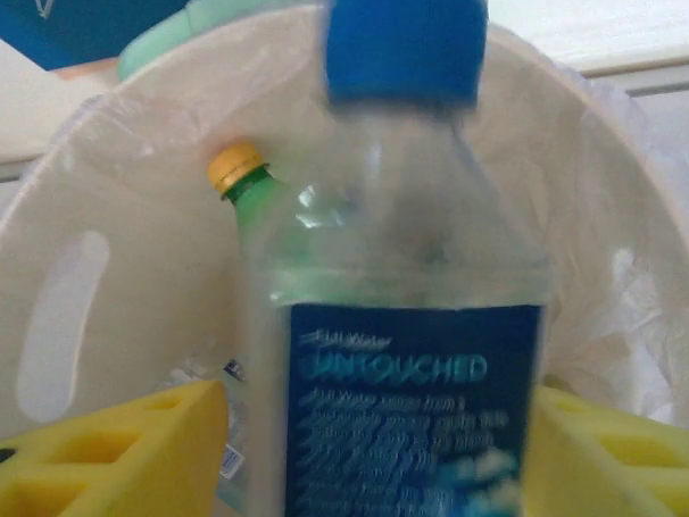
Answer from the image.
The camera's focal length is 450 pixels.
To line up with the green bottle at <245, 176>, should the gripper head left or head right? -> left
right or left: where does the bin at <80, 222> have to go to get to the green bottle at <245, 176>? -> right
